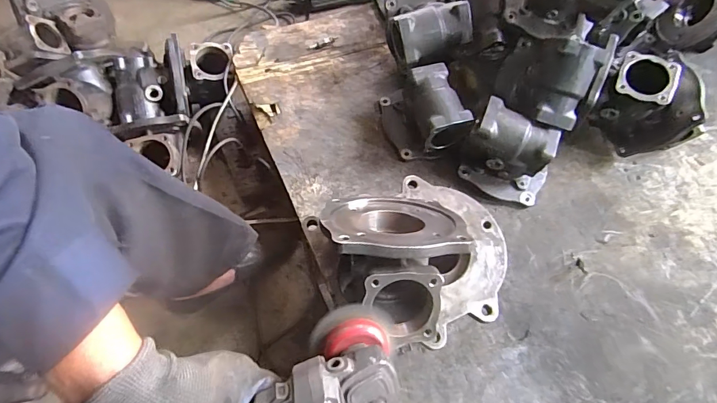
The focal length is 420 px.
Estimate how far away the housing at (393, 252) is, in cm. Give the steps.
Opposite edges: (365, 194), (437, 349)
Physical size ≈ 18.5 cm
Size in the image = √((437 - 365)² + (349 - 194)²) = 171 px
Distance from the camera = focal length · physical size / size in the image = 420 · 18.5 / 171 = 45.4 cm
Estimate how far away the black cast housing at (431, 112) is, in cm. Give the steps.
Opposite edges: (409, 69), (451, 146)
Physical size ≈ 14.9 cm
Size in the image = √((451 - 409)² + (146 - 69)²) = 88 px
Distance from the camera = focal length · physical size / size in the image = 420 · 14.9 / 88 = 71.1 cm
